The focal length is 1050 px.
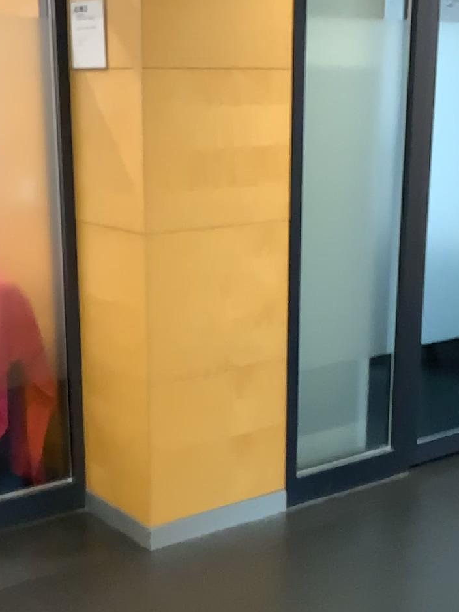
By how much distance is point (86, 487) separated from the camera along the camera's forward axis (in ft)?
12.6

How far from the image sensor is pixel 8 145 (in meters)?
3.55

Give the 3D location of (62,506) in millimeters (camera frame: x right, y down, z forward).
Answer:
(-617, 739, 3825)

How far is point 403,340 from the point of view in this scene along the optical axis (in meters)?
4.10

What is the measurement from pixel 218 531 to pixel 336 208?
51.0 inches

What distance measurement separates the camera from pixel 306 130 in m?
3.72

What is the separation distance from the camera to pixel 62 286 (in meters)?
3.73

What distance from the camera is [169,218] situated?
3.38 metres

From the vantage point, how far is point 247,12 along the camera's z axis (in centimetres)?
342

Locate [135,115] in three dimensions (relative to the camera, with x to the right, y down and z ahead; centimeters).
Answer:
(-29, -59, 328)

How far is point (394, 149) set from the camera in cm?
395

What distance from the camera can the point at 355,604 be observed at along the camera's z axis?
10.2ft

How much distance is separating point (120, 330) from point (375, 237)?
112cm

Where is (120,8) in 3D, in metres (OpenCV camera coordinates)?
(-0.34, -0.92, 3.29)
